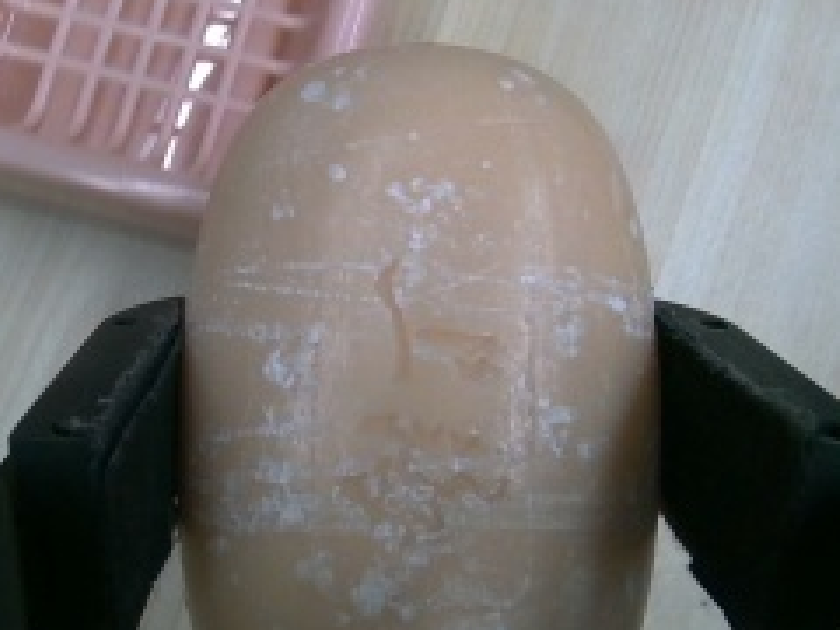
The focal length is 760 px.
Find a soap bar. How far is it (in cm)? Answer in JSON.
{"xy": [418, 498], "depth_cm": 7.2}
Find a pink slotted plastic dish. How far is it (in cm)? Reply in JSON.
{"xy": [110, 8], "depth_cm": 15.4}
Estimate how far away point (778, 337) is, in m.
0.160
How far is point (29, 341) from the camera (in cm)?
16.0
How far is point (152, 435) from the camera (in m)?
0.078
